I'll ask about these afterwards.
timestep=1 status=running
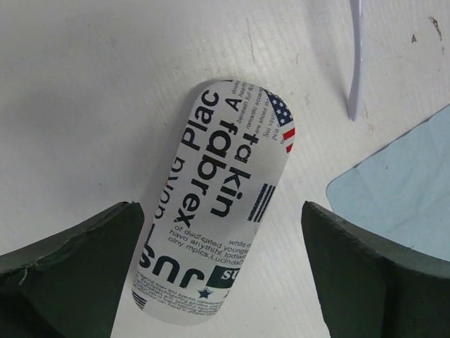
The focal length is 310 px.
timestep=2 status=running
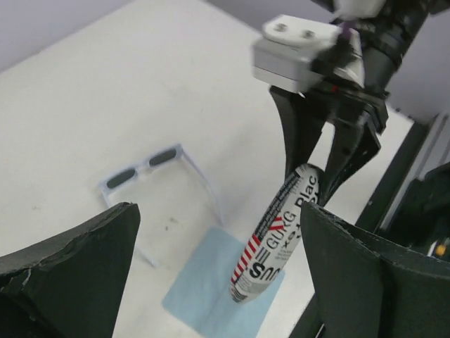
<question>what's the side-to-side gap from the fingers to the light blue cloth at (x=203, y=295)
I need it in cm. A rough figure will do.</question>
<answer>About 3 cm to the left.</answer>
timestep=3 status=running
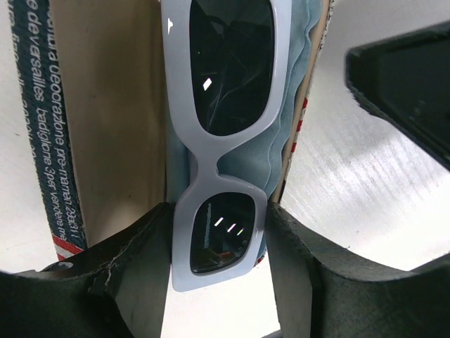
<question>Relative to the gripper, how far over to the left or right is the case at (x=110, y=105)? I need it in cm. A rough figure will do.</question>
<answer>4 cm to the left, roughly.</answer>
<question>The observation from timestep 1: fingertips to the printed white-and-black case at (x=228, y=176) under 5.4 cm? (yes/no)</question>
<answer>Yes.</answer>
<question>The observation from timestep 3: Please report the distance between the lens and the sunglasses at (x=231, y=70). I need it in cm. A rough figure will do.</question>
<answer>Close to 11 cm.</answer>
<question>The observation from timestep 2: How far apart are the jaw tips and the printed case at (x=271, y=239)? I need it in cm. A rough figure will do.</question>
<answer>Roughly 15 cm.</answer>
